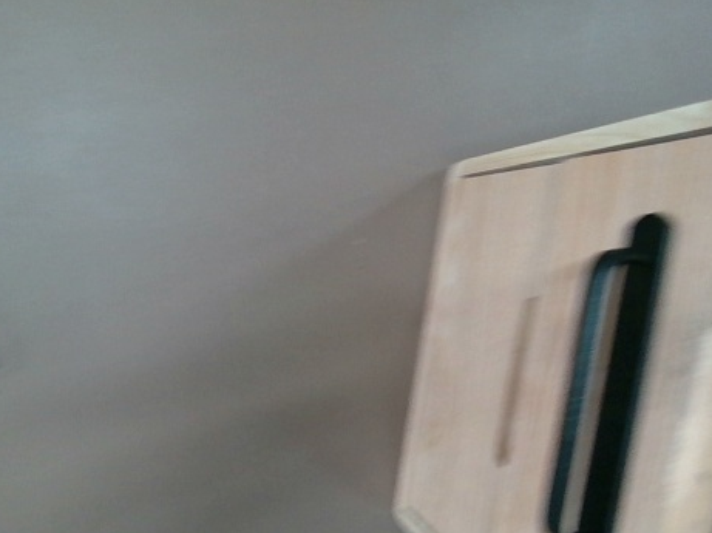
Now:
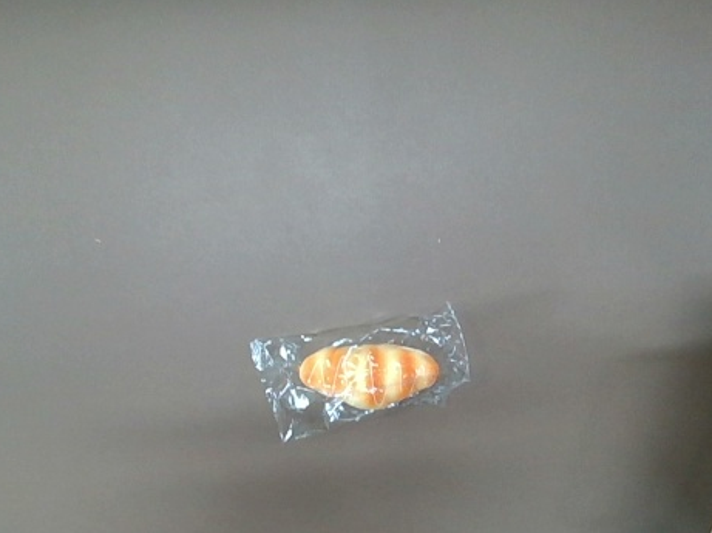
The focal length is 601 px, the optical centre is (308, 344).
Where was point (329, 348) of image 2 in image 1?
out of view
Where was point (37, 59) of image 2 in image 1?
out of view
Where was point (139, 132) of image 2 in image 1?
out of view
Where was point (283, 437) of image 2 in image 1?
out of view
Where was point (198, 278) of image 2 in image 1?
out of view
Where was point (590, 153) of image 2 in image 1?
[76, 51]
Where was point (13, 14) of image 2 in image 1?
out of view
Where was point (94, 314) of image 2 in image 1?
out of view
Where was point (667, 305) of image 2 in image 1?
[222, 227]
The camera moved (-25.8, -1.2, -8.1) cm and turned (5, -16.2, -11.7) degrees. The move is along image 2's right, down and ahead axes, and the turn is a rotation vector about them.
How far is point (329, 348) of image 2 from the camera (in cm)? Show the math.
Match in image 1: out of view, so can't triangulate
Depth by eye ≈ 56.4 cm
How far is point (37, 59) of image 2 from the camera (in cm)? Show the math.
Match in image 1: out of view, so can't triangulate
Depth by eye ≈ 54.5 cm
